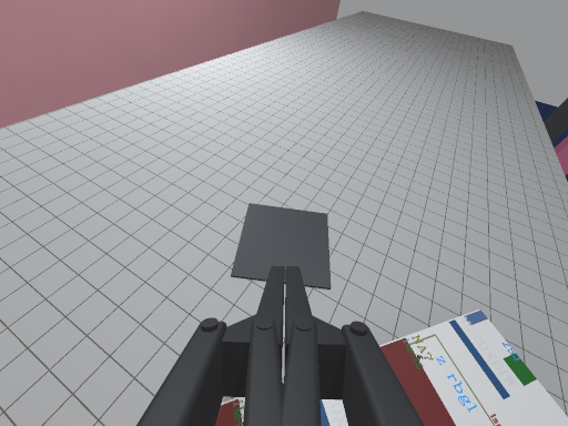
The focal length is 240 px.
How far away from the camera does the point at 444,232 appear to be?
265 mm

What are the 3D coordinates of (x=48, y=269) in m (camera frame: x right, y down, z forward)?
(-0.186, 0.044, 0.192)

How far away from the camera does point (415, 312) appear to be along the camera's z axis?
0.660 ft

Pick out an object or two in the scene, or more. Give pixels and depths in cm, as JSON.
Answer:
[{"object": "tile", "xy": [284, 244], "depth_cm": 22.8}]

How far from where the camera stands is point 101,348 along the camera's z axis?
161mm

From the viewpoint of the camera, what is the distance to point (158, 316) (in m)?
0.178

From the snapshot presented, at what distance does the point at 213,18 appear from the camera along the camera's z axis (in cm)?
64.6

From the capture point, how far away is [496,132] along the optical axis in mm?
447

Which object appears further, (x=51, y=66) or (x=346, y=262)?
(x=51, y=66)

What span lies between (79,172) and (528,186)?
0.570 meters

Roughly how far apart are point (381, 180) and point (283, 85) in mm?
297

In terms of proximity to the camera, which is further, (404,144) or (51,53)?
(51,53)

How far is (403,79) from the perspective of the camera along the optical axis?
1.929 feet

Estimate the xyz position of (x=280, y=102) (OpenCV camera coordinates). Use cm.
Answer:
(-0.7, -19.6, 43.2)

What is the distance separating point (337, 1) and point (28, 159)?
4.880 ft

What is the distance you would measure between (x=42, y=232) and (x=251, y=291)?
0.625 feet

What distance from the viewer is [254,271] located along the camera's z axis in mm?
207

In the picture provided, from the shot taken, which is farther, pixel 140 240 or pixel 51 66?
pixel 51 66
